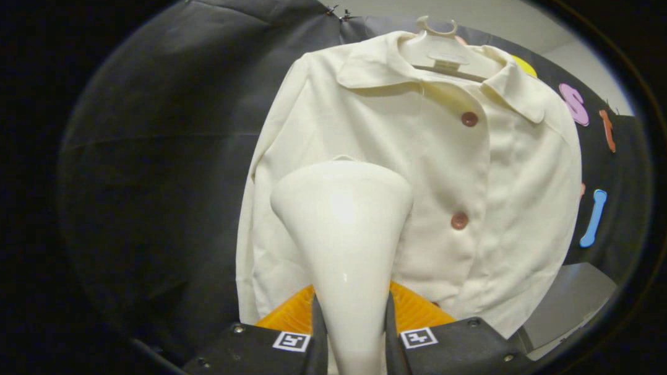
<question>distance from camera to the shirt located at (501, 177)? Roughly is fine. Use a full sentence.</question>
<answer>The photo places the shirt located at (501, 177) at a depth of 12 centimeters.</answer>
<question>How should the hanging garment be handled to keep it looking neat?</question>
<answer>Gently, with clean hands or grippers</answer>
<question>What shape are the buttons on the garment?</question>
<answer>Round</answer>
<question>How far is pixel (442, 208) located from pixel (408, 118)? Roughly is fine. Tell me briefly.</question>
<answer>The distance from pixel (442, 208) to pixel (408, 118) is 9 centimeters.</answer>
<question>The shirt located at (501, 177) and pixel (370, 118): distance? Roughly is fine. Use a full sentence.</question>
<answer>The 3D distance between the shirt located at (501, 177) and pixel (370, 118) comes to 13 centimeters.</answer>
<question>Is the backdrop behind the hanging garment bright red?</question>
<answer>No, the backdrop behind the garment is black.</answer>
